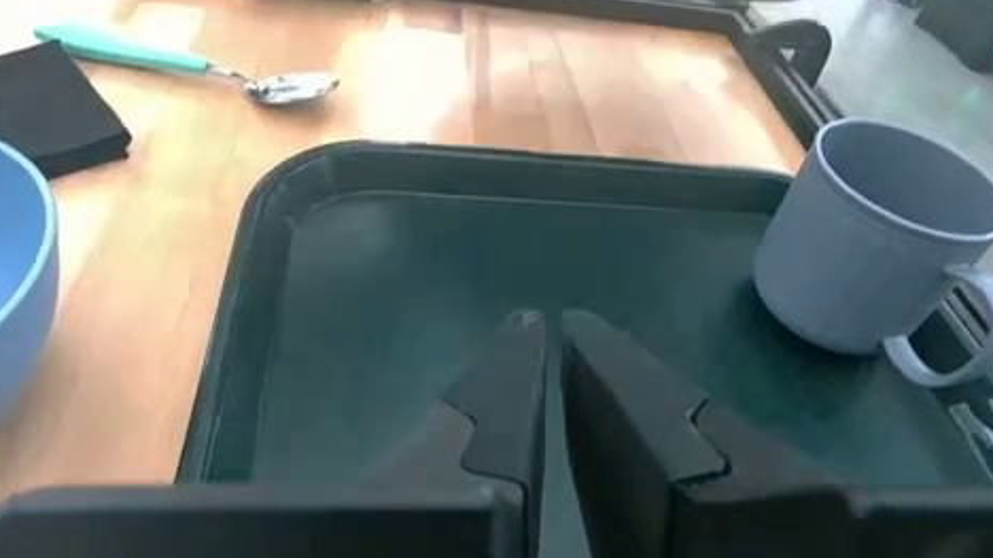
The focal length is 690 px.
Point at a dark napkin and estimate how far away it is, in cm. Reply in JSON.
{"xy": [20, 96], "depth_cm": 37.5}
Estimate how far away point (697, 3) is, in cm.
61.8
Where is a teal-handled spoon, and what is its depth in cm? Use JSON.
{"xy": [96, 45], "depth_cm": 42.7}
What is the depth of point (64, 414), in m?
0.257
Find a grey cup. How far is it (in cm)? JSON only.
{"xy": [868, 238], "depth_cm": 29.3}
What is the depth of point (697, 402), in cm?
7.4
